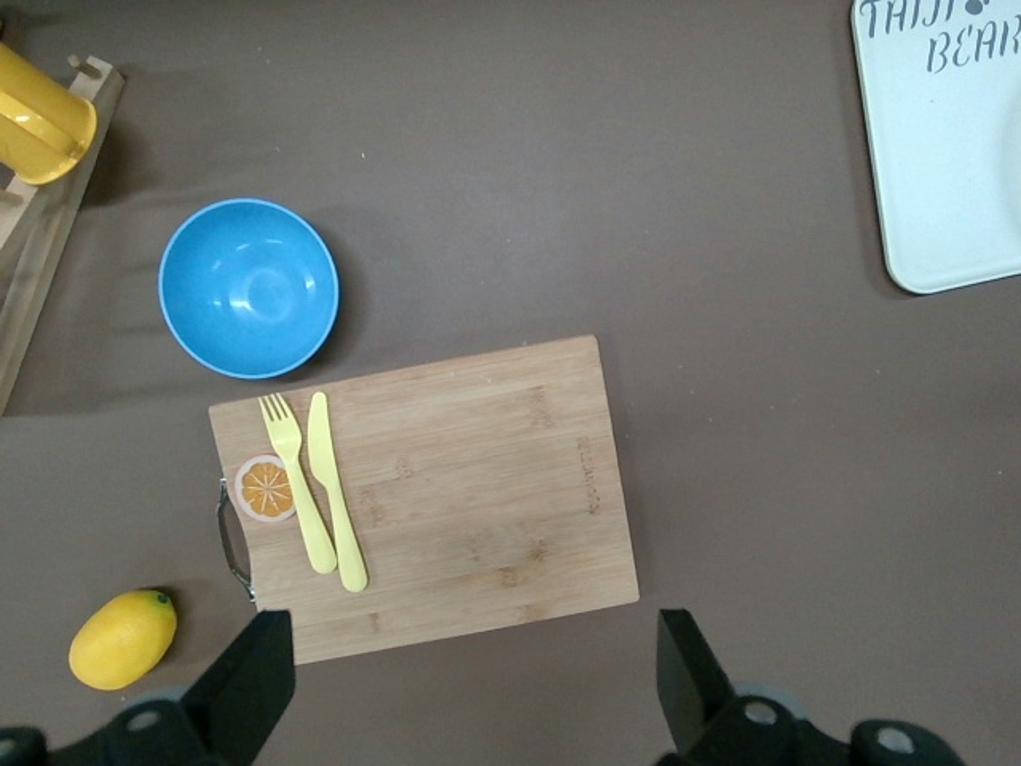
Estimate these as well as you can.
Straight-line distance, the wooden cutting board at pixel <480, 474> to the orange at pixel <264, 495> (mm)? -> 183mm
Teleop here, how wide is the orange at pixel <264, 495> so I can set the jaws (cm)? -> 4.7cm
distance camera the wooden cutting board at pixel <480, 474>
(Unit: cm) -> 52.5cm
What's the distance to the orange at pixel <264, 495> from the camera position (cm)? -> 51.8cm
